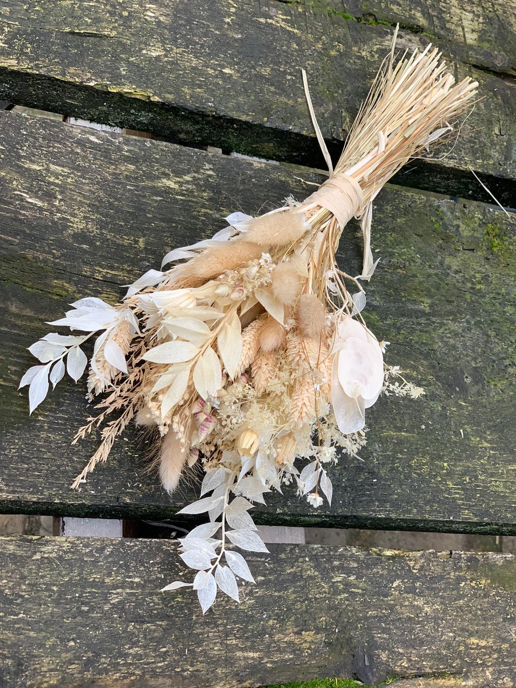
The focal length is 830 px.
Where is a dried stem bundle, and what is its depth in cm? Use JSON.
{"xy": [256, 335], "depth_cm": 51.6}
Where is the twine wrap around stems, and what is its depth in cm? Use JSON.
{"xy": [339, 198], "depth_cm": 55.7}
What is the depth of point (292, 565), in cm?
57.0
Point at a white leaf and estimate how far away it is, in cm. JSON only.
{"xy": [230, 347], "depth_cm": 48.5}
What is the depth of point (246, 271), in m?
0.497
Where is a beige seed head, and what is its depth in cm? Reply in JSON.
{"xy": [277, 229], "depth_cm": 50.9}
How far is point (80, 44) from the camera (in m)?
0.579
